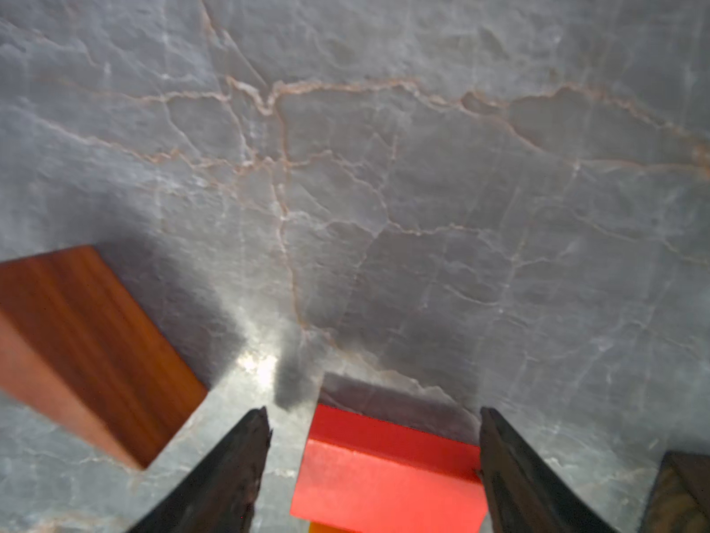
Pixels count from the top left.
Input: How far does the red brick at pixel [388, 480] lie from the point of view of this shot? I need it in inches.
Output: 3.6 inches.
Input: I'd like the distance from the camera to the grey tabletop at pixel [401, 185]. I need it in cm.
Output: 8.5 centimeters.
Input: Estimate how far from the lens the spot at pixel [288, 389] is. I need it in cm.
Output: 10.2 centimeters.
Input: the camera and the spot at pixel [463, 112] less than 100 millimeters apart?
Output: Yes.
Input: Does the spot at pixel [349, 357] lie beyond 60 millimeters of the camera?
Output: Yes.
